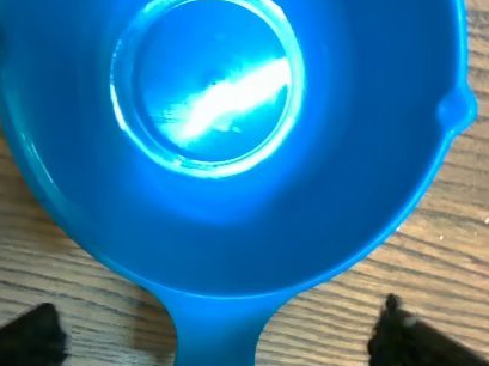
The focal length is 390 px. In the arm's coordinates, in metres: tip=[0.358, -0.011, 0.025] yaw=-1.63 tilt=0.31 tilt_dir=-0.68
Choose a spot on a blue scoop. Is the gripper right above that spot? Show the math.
Blue scoop: at (237, 108)
Spot straight below the gripper: (204, 270)
Offset right in the picture ≈ 0.008 m
Offset up in the picture ≈ 0.053 m
Picture right, in the arm's axes = (cos(yaw), sin(yaw)) = (cos(-1.63), sin(-1.63)) = (-0.059, -0.998)
Picture up, in the arm's axes = (-sin(yaw), cos(yaw)) = (0.998, -0.059)
Move = offset right × picture right + offset up × picture up = 0.008 × (-0.059, -0.998) + 0.053 × (0.998, -0.059) = (0.052, -0.011) m
Target = tip + move = (0.358, -0.011) + (0.052, -0.011) = (0.410, -0.022) m
Length of the move = √(0.052² + (-0.011)²) = 0.053 m
Lined up (within 0.02 m)? 0.053 ≥ 0.02, so no
